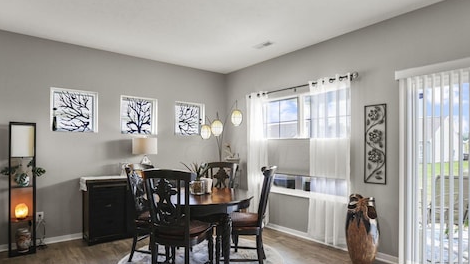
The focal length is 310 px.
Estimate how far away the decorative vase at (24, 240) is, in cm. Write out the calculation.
Edges: (23, 227), (23, 252)
Actual size ≈ 30.9 cm
Size in pixels = 252 − 227 = 25 px
Distance = focal length × actual size / size in pixels = 310 × 30.9 / 25 = 383.2 cm
